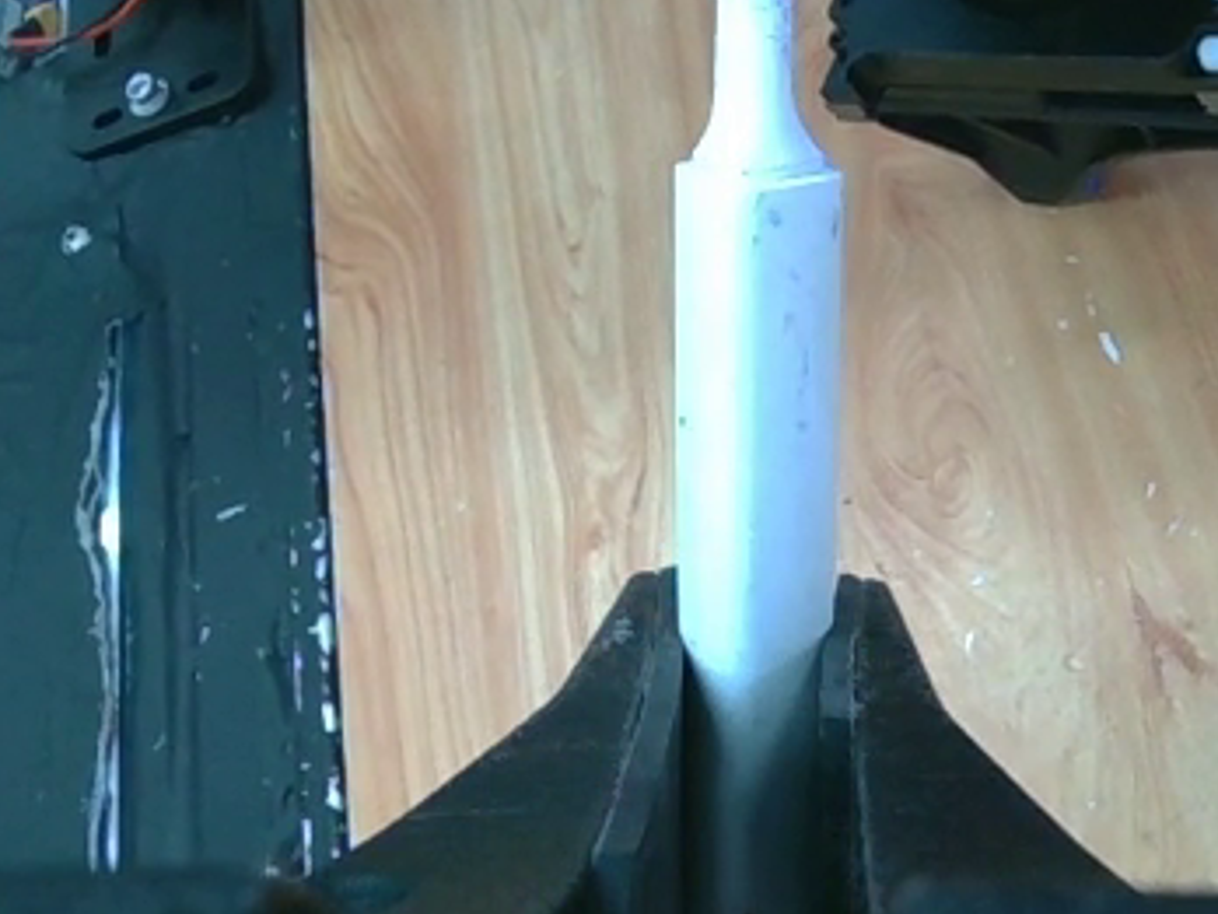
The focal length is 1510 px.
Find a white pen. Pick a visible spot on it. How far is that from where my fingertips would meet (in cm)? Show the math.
Where the fingertips would meet: at (772, 620), depth ~ 14.9 cm
White pen: at (757, 204), depth ~ 10.7 cm
Forward = object depth - fingertip depth = 10.7 - 14.9 = -4.2 cm
Right of the fingertips ~ 0.1 cm
Down from the fingertips ~ -3.5 cm
Distance = sqrt(forward**2 + right**2 + down**2) = sqrt((-4.2)**2 + 0.1**2 + (-3.5)**2) = 5.5 cm
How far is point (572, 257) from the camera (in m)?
0.419
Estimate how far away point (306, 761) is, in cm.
37.8
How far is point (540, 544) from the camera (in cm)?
38.5
